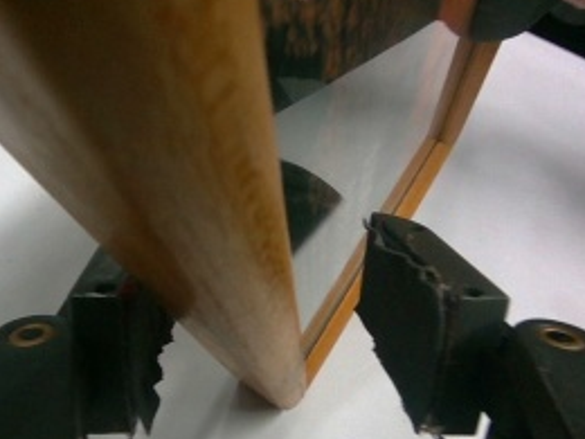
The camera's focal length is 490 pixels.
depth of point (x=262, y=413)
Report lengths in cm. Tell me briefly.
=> Point (x=262, y=413) lies at roughly 15.5 cm from the camera.
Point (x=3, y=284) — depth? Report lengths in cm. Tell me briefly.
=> The range from the camera to point (x=3, y=284) is 15.1 cm.
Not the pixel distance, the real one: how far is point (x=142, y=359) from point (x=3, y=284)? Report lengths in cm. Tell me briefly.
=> The 3D distance between point (x=142, y=359) and point (x=3, y=284) comes to 10.4 cm.
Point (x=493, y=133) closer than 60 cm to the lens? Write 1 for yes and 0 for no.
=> 1
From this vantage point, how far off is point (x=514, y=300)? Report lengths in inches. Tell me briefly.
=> Measured from the camera, point (x=514, y=300) is 8.9 in away.
